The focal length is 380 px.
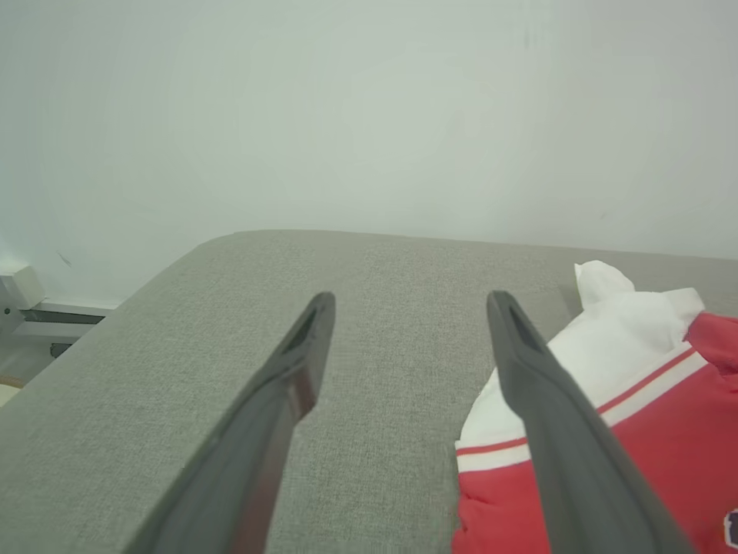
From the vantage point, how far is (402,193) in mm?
631

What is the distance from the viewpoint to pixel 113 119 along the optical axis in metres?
0.655

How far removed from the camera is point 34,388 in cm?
29.6

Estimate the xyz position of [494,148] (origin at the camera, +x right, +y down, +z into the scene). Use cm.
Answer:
(19.7, -20.2, 57.3)

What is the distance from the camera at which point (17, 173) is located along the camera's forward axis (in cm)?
73.7

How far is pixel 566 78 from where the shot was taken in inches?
20.17

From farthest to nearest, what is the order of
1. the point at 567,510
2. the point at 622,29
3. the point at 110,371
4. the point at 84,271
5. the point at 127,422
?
the point at 84,271 > the point at 622,29 > the point at 110,371 > the point at 127,422 > the point at 567,510

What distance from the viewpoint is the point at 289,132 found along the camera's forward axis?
0.616m

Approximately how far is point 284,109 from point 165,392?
1.553 ft

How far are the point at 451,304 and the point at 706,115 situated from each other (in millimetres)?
523

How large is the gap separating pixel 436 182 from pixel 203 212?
0.424 m

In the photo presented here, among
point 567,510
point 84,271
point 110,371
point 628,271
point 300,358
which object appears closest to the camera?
point 567,510

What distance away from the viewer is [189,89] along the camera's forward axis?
0.612m

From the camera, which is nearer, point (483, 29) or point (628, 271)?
point (628, 271)

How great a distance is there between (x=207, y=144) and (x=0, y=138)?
40.1cm

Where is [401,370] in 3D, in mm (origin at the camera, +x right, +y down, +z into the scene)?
(24, 69, 272)

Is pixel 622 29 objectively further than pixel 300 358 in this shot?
Yes

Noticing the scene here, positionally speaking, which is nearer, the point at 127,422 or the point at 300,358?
the point at 300,358

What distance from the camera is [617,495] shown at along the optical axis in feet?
0.165

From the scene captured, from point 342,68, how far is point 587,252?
17.03 inches

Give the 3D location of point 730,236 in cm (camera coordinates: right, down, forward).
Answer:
(61.9, -7.1, 56.6)

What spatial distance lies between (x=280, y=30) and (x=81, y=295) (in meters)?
0.714

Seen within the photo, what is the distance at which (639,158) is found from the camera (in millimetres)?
541
